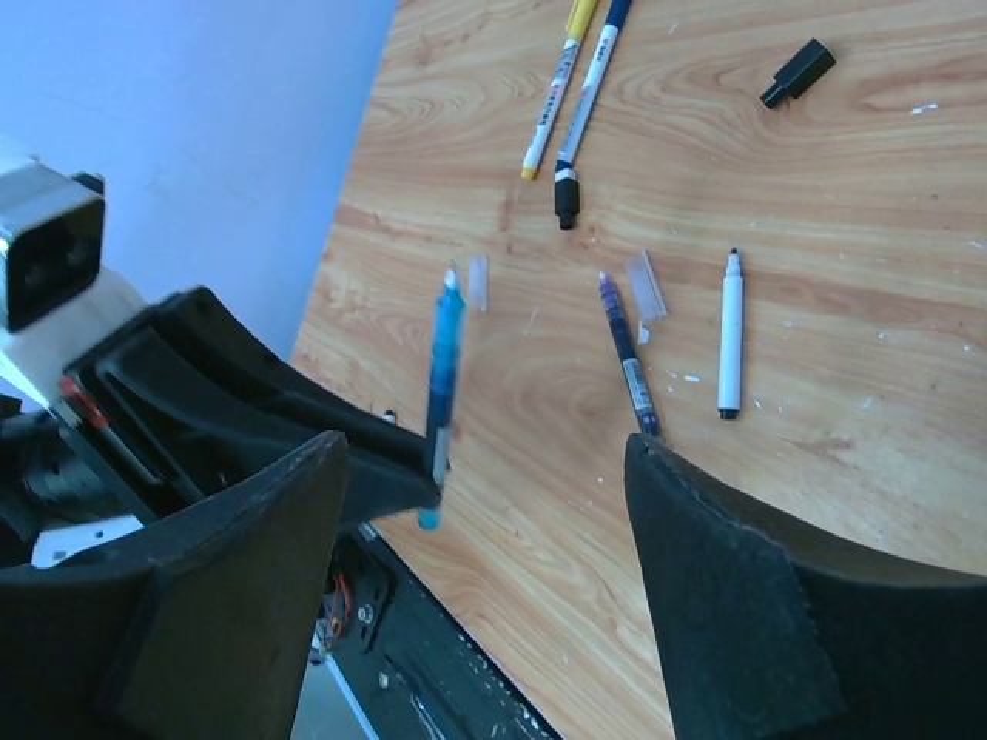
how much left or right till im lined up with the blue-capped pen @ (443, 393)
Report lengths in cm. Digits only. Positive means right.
-1

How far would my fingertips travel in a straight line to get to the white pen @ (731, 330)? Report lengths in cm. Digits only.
19

